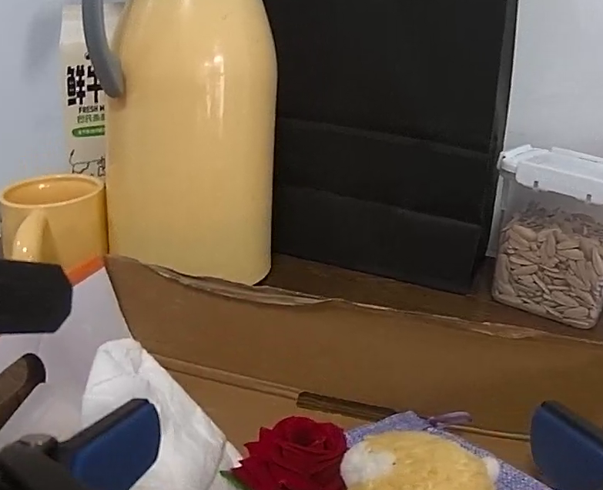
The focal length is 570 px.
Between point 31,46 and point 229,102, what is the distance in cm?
56.1

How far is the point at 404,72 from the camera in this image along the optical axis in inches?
17.96

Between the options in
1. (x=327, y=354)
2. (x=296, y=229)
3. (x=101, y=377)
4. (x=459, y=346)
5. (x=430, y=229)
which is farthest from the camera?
(x=296, y=229)

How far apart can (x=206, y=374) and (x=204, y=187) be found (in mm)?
143

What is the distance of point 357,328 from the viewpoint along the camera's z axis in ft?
1.00

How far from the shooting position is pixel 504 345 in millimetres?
281

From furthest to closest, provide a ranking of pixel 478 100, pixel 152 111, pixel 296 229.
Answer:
pixel 296 229, pixel 478 100, pixel 152 111

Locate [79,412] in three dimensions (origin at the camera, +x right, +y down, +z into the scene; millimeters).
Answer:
(-103, 75, 242)

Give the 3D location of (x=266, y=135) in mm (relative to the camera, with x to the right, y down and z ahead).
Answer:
(-28, -84, 439)

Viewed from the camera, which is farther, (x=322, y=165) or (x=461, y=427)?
(x=322, y=165)

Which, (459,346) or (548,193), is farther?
(548,193)

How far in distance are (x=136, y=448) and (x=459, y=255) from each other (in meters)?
0.40

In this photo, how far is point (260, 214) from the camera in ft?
1.50

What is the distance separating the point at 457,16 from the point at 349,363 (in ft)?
0.94

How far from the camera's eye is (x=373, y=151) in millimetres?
487

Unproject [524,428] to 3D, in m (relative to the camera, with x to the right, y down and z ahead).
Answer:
(0.125, 0.103, 0.293)

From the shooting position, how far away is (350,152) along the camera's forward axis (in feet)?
1.63

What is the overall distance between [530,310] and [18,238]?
0.41m

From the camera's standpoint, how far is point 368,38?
46.5 cm

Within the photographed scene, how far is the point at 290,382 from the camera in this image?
12.98 inches

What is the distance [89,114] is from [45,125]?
1.113 feet

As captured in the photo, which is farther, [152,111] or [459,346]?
[152,111]

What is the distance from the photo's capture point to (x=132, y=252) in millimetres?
438
